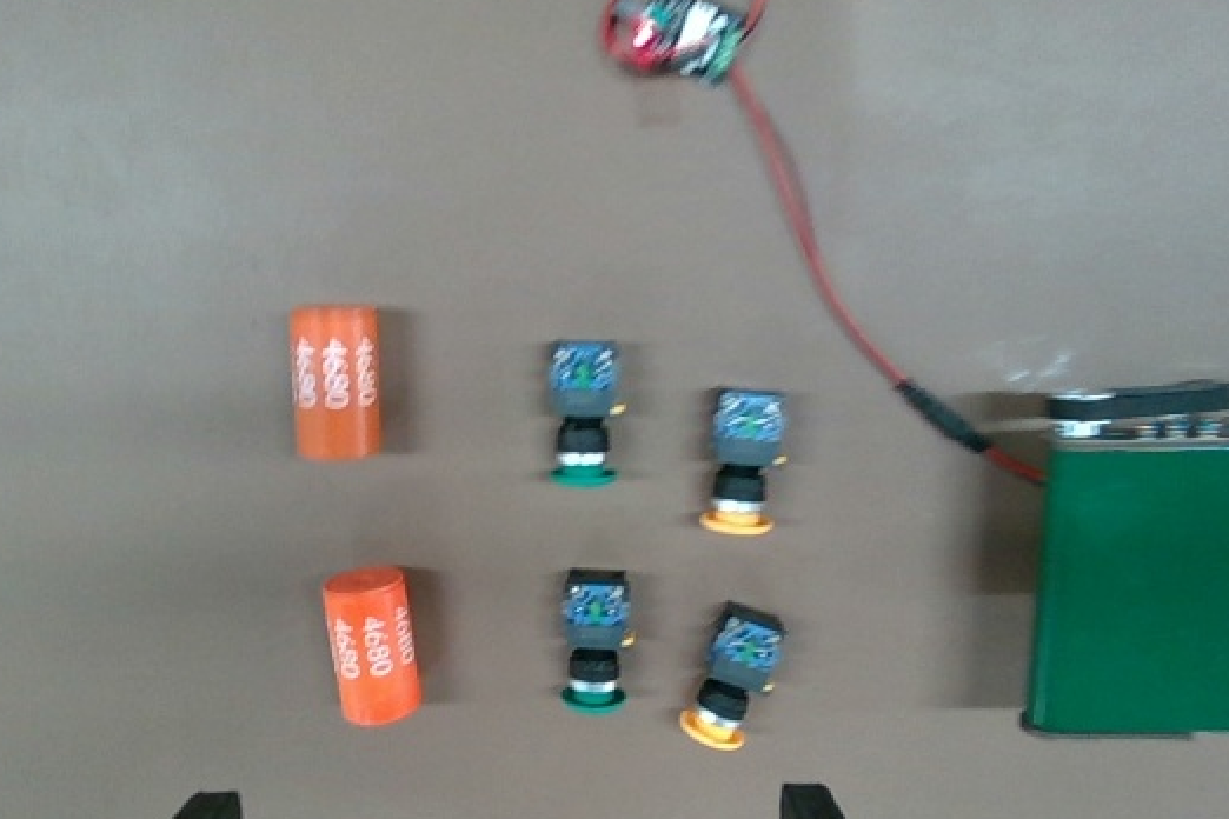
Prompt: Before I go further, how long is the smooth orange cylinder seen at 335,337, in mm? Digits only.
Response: 79

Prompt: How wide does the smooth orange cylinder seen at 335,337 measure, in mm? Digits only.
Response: 44

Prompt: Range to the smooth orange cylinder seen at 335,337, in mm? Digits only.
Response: 473

